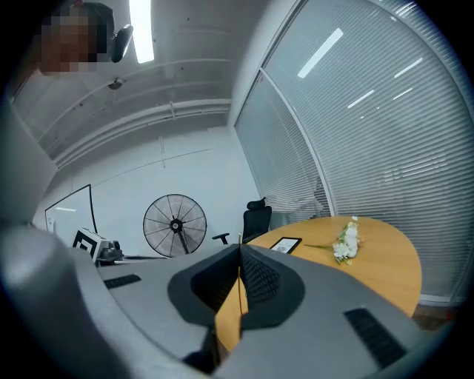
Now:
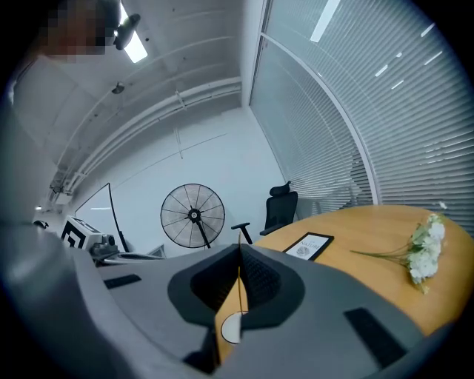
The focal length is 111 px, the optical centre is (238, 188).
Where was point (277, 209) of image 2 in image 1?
[253, 220]
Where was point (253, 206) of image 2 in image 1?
[230, 220]
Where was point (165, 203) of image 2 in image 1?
[148, 213]
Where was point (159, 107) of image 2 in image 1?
[150, 113]
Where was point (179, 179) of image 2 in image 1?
[161, 189]
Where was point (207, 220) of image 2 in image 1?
[188, 231]
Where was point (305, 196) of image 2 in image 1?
[277, 210]
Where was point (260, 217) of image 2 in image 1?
[237, 228]
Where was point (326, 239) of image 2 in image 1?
[296, 240]
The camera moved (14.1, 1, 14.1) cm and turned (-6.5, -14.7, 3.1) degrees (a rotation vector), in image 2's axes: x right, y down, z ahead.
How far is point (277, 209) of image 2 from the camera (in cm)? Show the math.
In image 1: (253, 220)
Lens distortion: small
Corrected for the turn = (253, 220) rotated by (6.5, 14.7, -3.1) degrees = (284, 207)
Parallax in x = 284 − 277 = 7 px, too small to triangulate
Estimated depth ≈ 130.0 cm
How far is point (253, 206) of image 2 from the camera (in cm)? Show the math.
In image 1: (230, 220)
Lens distortion: small
Corrected for the turn = (230, 220) rotated by (6.5, 14.7, -3.1) degrees = (260, 207)
Parallax in x = 260 − 253 = 7 px, too small to triangulate
Estimated depth ≈ 161.6 cm
